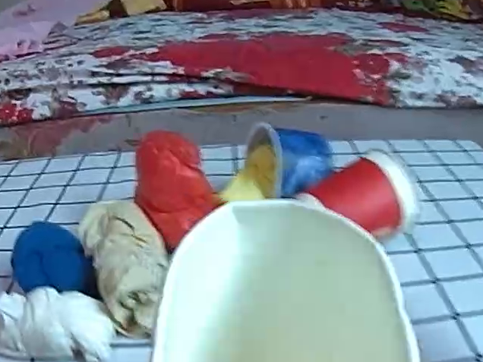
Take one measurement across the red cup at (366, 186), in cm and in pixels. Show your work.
Actual size ≈ 6.6 cm
Edges: (336, 170), (414, 214)
Size in the image = sqrt((414 - 336)^2 + (214 - 170)^2) = 90 px
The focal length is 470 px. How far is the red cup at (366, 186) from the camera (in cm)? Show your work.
Depth = focal length * actual size / size in the image = 470 * 6.6 / 90 = 34.5 cm
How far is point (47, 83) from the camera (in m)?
0.549
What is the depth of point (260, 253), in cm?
11.9
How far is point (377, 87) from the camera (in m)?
0.584
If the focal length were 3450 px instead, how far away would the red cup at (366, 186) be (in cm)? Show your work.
Depth = focal length * actual size / size in the image = 3450 * 6.6 / 90 = 253.0 cm
